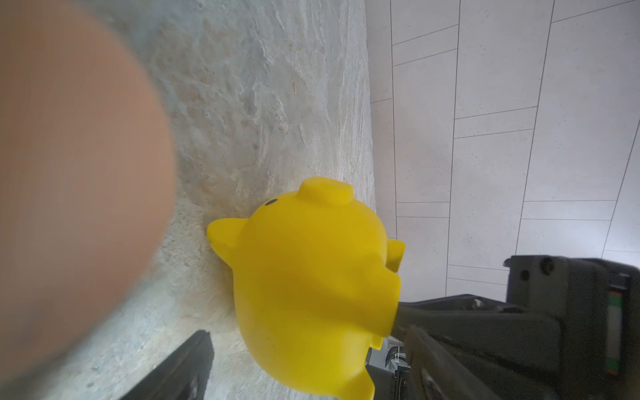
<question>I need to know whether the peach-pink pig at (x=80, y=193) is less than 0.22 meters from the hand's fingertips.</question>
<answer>Yes.</answer>
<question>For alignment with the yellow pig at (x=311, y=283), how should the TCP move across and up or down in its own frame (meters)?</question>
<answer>Right 0.001 meters; up 0.014 meters.</answer>
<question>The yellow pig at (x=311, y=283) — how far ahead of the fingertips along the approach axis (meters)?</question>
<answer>0.014 meters.</answer>
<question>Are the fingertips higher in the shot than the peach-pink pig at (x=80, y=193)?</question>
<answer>No.</answer>
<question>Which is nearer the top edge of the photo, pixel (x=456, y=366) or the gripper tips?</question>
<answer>The gripper tips.</answer>
